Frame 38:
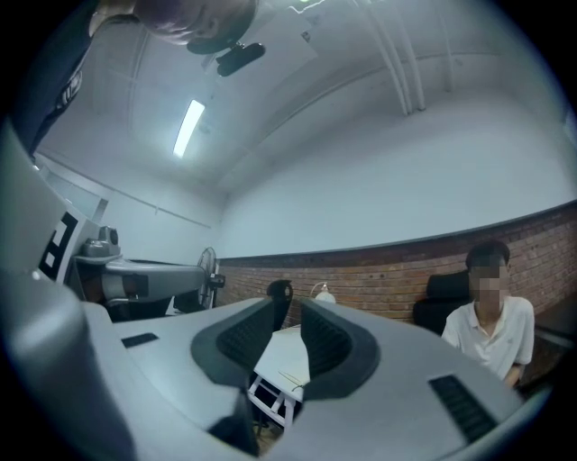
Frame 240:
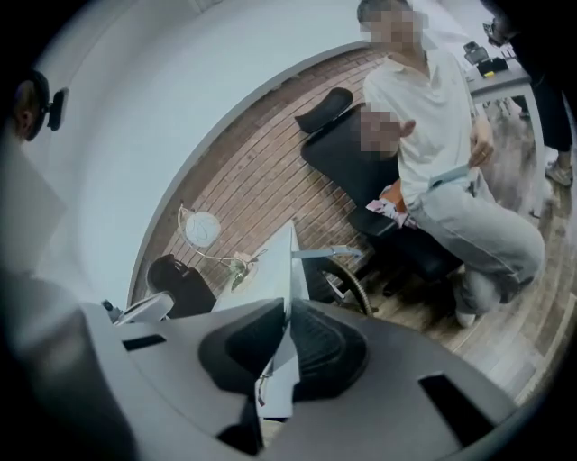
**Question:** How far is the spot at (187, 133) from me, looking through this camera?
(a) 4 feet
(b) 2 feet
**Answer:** b

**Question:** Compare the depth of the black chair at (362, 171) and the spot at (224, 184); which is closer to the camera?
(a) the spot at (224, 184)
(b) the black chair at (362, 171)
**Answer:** b

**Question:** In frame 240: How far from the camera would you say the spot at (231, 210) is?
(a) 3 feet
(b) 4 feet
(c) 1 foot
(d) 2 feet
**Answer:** a

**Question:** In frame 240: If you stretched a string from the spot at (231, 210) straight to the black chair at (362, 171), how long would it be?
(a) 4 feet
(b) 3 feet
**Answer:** b

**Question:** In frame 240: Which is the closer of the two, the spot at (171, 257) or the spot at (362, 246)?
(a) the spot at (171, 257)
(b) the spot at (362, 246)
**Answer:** a

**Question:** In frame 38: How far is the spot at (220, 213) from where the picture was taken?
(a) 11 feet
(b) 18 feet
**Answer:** a

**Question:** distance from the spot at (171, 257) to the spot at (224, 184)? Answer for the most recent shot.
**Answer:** 2 feet

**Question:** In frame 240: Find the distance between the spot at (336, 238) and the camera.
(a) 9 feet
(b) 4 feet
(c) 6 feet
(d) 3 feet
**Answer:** d

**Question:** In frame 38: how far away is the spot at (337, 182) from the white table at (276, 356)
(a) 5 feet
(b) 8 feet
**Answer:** a

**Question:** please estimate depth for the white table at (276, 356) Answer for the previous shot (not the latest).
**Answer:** 2 feet

